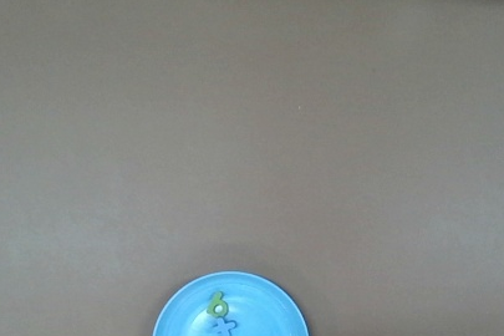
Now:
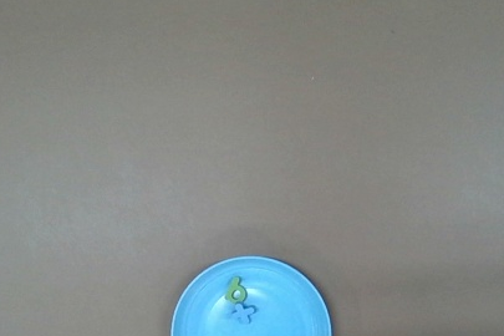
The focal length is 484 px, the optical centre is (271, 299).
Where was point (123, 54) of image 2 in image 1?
[119, 72]
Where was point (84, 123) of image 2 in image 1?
[75, 135]
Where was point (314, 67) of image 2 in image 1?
[301, 97]
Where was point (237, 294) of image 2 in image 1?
[218, 308]
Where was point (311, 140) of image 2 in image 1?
[296, 164]
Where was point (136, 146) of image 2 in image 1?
[126, 160]
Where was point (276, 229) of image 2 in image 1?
[260, 247]
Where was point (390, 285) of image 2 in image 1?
[366, 306]
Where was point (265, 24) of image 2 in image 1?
[257, 55]
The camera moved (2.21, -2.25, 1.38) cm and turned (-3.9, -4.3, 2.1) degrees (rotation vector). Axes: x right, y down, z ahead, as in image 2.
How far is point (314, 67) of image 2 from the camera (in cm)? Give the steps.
Match in image 1: (301, 97)
Lens distortion: small
Without the rotation = (301, 97) rotated by (3.9, 4.3, -2.1) degrees = (331, 54)
Disparity in x = 331 - 314 = 17 px
Pixels from centre = 331 - 271 = 60 px
Depth = (focal length * move right - pixels from centre * move ahead) / disparity = (484 * 2.21 - 60 * 1.38) / 17 = (1069.64 - 82.8) / 17 = 986.84 / 17 = 58.0 cm
